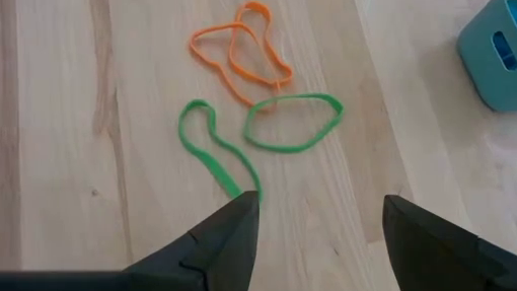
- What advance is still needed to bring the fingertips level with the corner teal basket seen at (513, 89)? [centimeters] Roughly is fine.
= 17
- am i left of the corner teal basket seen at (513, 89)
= Yes
